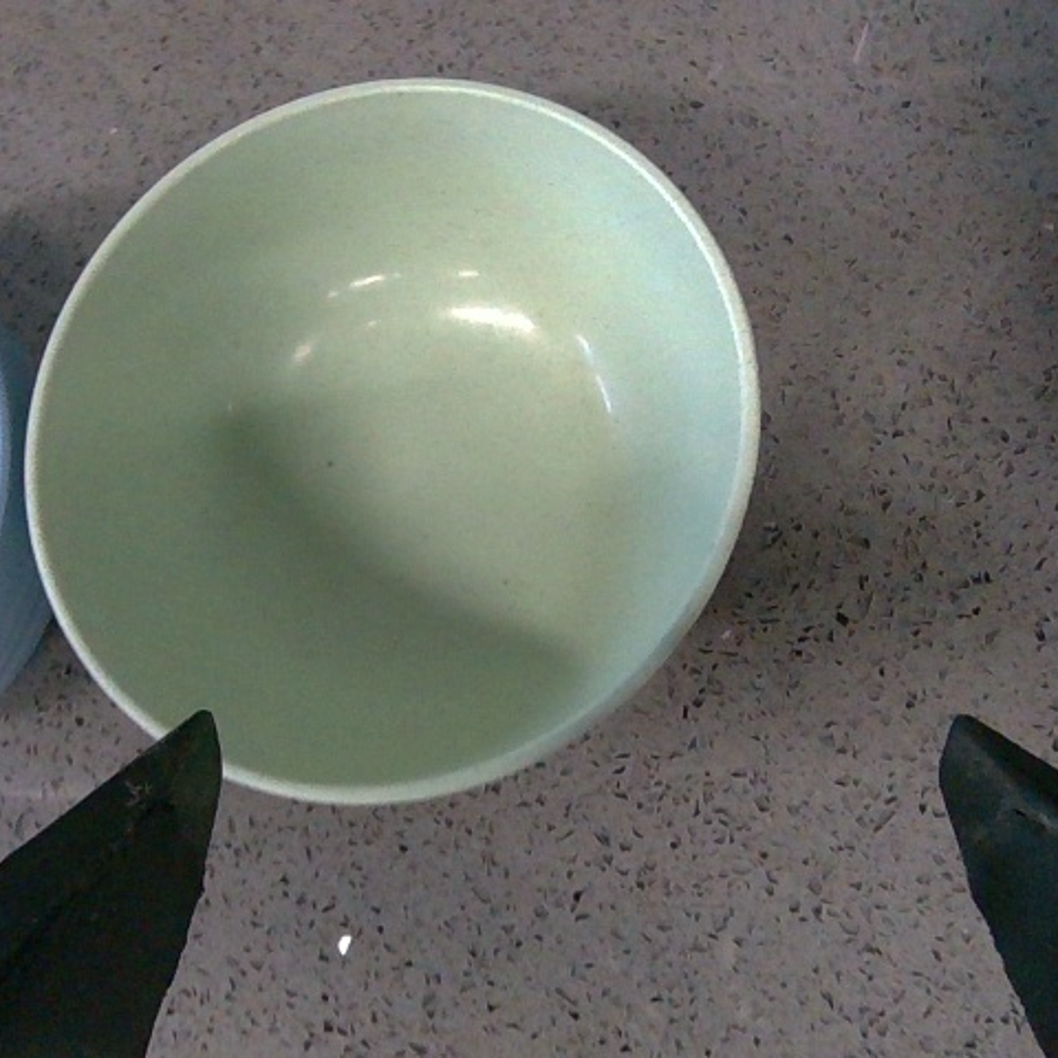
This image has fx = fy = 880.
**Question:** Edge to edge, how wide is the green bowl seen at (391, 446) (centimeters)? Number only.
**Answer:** 13.0

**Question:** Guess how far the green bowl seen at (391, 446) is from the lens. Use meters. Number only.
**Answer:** 0.208

